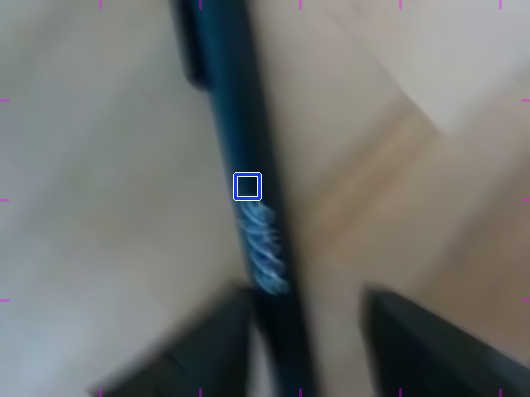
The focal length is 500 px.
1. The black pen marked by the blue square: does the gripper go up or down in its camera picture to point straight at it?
up
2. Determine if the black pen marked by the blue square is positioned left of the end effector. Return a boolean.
true
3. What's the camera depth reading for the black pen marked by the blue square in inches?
3.6 inches
